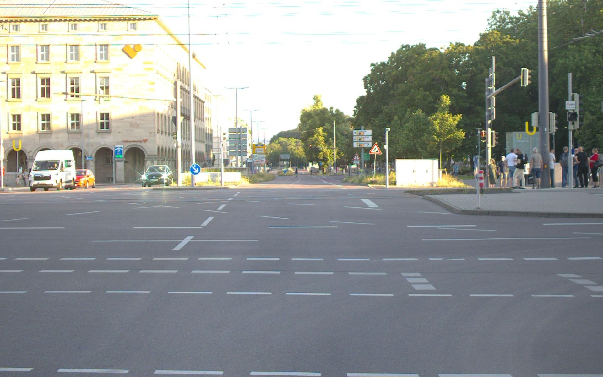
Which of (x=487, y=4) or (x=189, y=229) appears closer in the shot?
(x=189, y=229)

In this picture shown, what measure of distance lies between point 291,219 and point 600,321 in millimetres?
15036

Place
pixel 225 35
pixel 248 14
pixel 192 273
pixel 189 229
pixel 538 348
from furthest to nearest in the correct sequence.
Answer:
pixel 248 14, pixel 225 35, pixel 189 229, pixel 192 273, pixel 538 348

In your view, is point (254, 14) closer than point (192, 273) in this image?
No

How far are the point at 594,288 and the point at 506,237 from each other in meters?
6.88

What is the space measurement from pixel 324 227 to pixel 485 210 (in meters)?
5.19

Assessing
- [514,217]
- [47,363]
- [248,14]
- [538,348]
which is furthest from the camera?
[248,14]

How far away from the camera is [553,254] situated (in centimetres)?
1701

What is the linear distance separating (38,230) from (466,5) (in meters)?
19.0

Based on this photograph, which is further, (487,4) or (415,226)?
(487,4)

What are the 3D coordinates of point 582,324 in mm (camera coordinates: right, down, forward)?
(2737, 1345, 10412)

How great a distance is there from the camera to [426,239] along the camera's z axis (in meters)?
19.9

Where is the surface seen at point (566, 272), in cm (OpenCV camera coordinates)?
(369, 121, 1486)

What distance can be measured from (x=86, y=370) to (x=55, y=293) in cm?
445

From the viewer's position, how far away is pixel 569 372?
8.12 metres

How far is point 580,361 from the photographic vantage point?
861 centimetres

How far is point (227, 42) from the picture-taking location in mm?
38617

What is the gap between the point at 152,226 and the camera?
23260 mm

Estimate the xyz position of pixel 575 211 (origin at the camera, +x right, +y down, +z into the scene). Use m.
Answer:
(6.45, 0.62, 25.14)

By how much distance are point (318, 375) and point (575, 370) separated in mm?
2012

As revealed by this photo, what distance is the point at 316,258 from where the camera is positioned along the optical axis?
16.7 meters

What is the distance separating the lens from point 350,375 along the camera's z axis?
312 inches

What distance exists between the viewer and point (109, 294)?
12.2 meters
